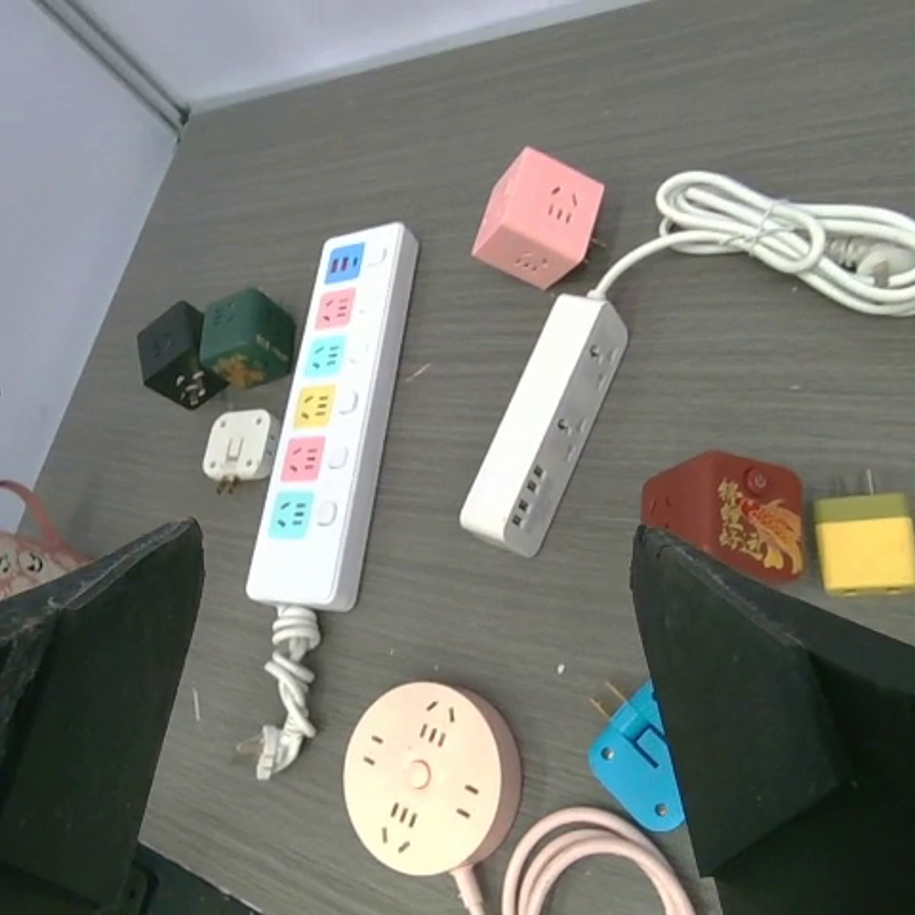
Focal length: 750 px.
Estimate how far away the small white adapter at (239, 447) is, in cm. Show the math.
True size ≈ 6.2 cm
Opposite edges: (233, 485), (246, 410)
Size in pixels = √((246 − 233)² + (485 − 410)²) = 76 px
Depth = focal length × true size / size in pixels = 750 × 6.2 / 76 = 61.2 cm
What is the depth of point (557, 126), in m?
0.576
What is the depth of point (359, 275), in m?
0.581
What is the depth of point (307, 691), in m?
0.502
